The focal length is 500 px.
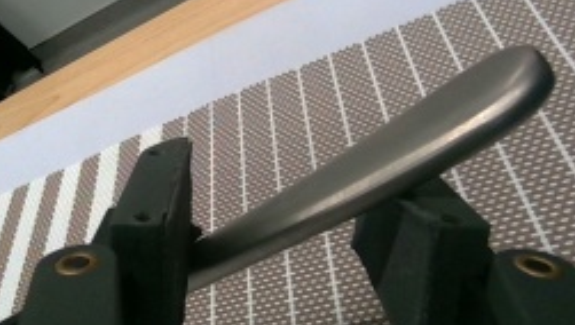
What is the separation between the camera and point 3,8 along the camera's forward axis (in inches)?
65.19

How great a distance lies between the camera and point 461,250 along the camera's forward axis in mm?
76

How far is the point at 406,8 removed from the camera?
0.623 feet

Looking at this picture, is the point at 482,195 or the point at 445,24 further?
the point at 445,24

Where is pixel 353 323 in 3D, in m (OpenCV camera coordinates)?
(0.017, 0.042, 0.132)

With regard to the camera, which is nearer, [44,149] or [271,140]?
[271,140]

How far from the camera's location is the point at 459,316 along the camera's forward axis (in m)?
0.079

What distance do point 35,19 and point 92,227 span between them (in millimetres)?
1820

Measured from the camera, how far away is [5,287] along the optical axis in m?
0.198

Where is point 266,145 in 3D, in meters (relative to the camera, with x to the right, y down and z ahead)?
(-0.008, -0.006, 0.181)

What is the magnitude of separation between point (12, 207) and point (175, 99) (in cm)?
9.7

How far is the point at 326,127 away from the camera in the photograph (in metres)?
0.174

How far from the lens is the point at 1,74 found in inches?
66.18

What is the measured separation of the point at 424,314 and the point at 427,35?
12.3 centimetres

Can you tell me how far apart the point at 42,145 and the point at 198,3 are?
0.414ft

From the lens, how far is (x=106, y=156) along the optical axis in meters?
0.218

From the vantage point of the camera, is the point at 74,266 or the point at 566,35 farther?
the point at 566,35
